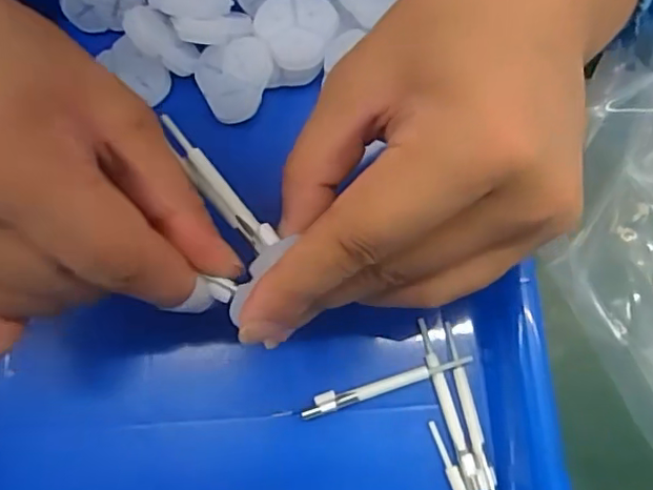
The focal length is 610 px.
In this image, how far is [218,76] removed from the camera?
0.897ft

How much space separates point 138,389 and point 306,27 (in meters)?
0.181

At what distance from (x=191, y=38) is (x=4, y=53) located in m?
0.105

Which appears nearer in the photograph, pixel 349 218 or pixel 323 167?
pixel 349 218

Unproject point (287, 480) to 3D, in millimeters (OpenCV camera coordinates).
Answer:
(-16, 96, 249)

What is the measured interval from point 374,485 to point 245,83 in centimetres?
17.6

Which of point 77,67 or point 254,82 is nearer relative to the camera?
point 77,67

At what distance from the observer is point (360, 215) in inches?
6.62

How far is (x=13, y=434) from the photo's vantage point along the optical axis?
0.255m

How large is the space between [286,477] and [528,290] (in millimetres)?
123

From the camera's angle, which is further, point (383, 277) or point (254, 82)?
point (254, 82)

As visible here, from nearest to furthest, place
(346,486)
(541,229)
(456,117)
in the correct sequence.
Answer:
(456,117) < (541,229) < (346,486)

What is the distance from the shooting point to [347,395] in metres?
0.243

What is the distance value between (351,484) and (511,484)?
2.44 inches

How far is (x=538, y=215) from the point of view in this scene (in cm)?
17.4

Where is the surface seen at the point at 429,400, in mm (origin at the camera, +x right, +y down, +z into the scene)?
(42, 63, 246)

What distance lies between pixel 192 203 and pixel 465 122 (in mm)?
93

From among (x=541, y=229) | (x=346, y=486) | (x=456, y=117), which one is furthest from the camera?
(x=346, y=486)

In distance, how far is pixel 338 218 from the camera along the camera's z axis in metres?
0.172

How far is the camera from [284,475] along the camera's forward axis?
250 millimetres

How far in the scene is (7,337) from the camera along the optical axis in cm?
19.9

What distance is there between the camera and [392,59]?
0.183 m

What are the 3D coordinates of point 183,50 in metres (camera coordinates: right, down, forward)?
(-0.063, -0.086, 0.271)
